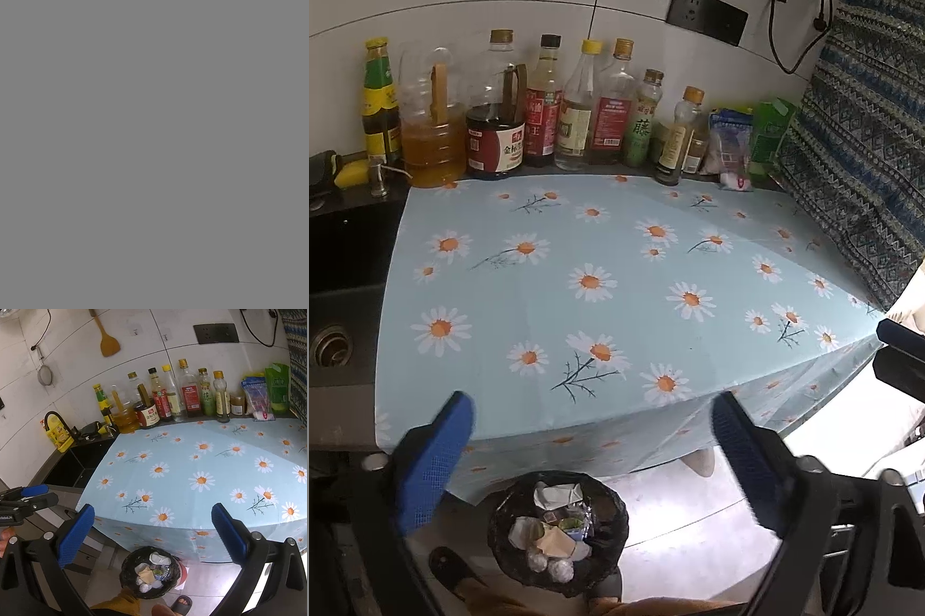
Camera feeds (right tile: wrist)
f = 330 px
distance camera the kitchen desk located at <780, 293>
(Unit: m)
Close to 0.476 meters.
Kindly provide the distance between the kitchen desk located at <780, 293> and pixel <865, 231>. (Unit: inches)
Approximately 12.7 inches.
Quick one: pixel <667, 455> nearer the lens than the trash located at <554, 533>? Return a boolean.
False
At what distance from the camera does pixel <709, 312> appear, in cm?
Depth: 41.2 centimeters.
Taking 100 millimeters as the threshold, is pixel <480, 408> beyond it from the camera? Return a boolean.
True
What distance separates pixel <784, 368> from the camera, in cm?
38.7 centimeters from the camera.
